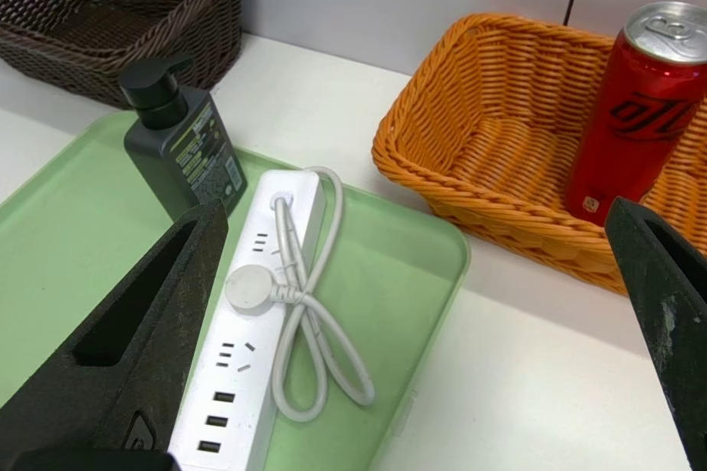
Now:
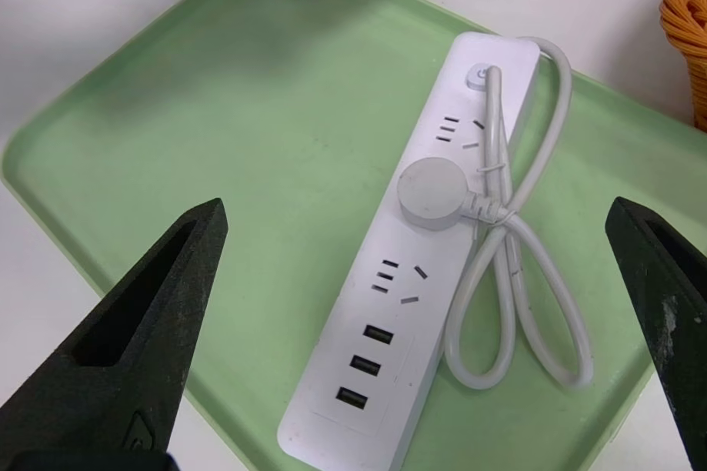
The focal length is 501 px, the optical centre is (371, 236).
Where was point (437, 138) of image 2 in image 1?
[253, 250]
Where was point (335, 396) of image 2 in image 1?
[196, 449]
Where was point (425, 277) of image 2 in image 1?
[253, 349]
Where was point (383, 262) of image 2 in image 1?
[222, 345]
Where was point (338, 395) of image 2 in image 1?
[199, 447]
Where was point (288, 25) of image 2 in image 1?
[137, 176]
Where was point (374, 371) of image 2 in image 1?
[223, 424]
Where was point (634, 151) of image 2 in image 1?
[395, 234]
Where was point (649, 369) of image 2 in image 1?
[412, 383]
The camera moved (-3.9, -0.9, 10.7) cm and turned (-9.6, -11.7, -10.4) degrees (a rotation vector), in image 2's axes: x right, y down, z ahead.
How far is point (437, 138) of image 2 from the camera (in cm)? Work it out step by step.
Match in image 1: (253, 250)
Lens distortion: small
Corrected for the turn = (253, 250) rotated by (9.6, 11.7, 10.4) degrees = (363, 154)
Shift in x = 363 - 437 = -74 px
Pixels from centre = 363 - 371 = -8 px
Depth = (focal length * move right - pixels from centre * move ahead) / shift = (501 * (-3.9) - (-8) * 10.7) / (-74) = (-1953.9 - (-85.6)) / (-74) = -1868.3 / (-74) = 25.2 cm
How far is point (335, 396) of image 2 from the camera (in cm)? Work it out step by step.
Match in image 1: (196, 449)
Lens distortion: small
Corrected for the turn = (196, 449) rotated by (9.6, 11.7, 10.4) degrees = (285, 325)
Shift in y = 325 - 396 = -71 px
Pixels from centre = 325 - 236 = 89 px
Depth = (focal length * move down - pixels from centre * move ahead) / shift = (501 * (-0.9) - 89 * 10.7) / (-71) = (-450.9 - 952.3) / (-71) = -1403.2 / (-71) = 19.8 cm
